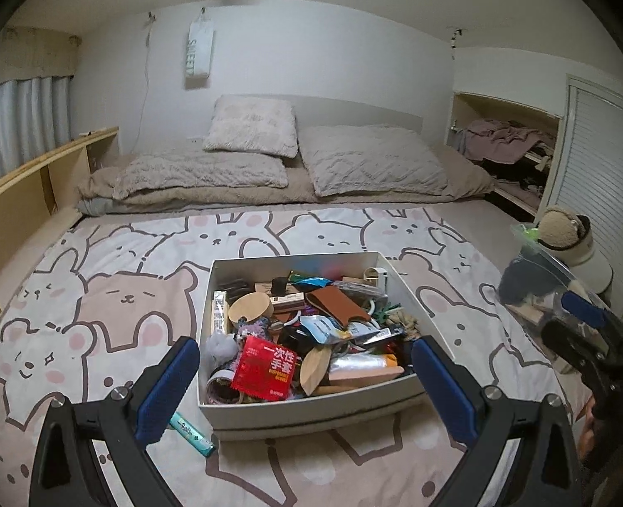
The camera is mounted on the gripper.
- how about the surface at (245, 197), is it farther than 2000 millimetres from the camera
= nope
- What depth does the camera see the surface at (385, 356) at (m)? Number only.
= 0.301
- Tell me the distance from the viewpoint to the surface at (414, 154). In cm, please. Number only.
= 107.5
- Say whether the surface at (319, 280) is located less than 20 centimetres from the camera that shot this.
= nope
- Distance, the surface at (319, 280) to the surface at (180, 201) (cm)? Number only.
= 64.9
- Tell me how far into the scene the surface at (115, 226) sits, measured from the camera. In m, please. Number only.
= 0.667
